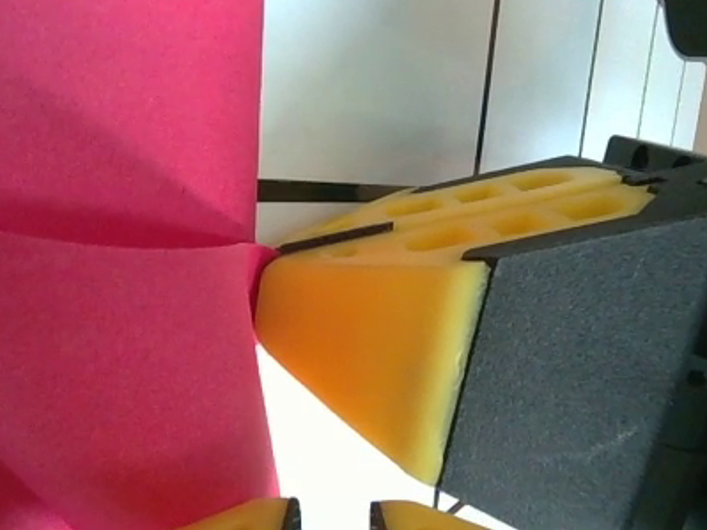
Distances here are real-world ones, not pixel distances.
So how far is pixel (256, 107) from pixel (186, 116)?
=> 1.5 centimeters
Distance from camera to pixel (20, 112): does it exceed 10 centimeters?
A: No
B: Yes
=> A
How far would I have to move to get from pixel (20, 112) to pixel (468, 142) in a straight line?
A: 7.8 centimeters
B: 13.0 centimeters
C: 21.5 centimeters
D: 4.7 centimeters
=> B
